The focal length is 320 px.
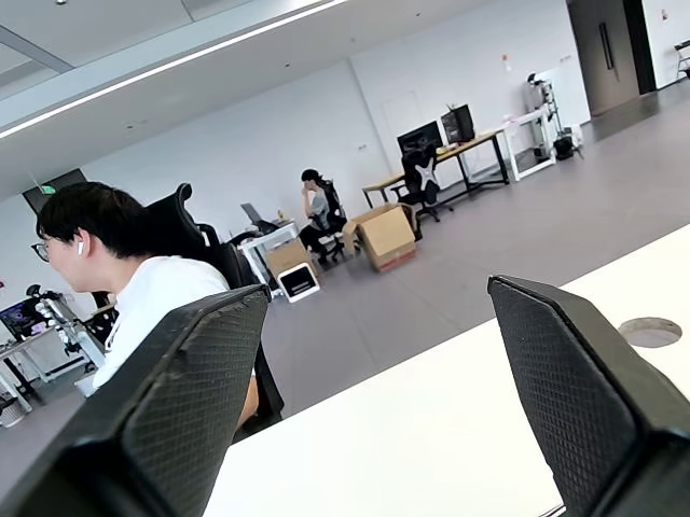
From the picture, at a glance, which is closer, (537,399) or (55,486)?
(55,486)

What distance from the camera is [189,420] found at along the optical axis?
0.06 meters

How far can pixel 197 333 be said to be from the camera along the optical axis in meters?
0.07

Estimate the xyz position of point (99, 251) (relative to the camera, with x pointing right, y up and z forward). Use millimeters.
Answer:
(-606, 60, 771)

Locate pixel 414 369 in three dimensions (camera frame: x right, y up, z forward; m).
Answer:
(0.078, -0.125, 0.436)

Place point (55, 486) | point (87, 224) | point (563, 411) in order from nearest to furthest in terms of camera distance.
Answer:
point (55, 486), point (563, 411), point (87, 224)

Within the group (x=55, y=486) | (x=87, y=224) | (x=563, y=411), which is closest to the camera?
(x=55, y=486)

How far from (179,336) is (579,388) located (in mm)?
77

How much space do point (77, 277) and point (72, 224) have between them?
12.9 centimetres

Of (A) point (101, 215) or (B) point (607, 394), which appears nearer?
(B) point (607, 394)

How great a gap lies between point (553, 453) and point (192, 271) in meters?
0.80

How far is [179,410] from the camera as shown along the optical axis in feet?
0.20

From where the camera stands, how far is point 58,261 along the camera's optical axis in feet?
2.55

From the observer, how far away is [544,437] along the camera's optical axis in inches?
2.90

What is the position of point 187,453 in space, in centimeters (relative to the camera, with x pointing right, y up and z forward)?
(-3.2, -3.3, 6.1)

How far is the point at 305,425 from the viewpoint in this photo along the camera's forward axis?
42.8 cm

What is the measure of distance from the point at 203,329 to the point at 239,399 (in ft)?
0.09

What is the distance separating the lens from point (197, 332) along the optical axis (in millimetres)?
67

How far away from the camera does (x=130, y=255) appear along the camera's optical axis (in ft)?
2.59

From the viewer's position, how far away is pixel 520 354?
84 mm

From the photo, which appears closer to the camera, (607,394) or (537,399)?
(607,394)

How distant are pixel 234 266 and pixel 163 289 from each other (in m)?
0.20

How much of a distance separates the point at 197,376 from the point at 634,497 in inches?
3.12
